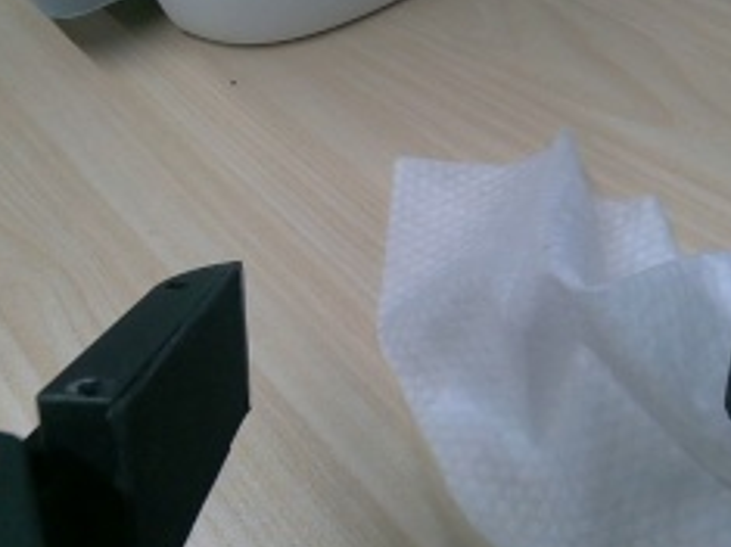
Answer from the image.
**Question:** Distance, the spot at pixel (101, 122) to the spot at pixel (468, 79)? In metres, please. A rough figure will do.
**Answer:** Around 0.12 m, point to point.

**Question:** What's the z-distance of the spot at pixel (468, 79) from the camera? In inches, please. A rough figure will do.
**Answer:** 8 in, roughly.

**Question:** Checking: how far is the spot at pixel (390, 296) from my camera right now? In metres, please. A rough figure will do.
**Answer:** Depth: 0.17 m.

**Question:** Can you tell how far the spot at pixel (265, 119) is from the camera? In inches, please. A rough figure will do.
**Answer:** About 8 in.

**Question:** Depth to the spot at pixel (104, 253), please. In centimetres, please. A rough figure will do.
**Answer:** 19 cm from the camera.

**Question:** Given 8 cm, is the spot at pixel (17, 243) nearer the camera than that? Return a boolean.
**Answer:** false

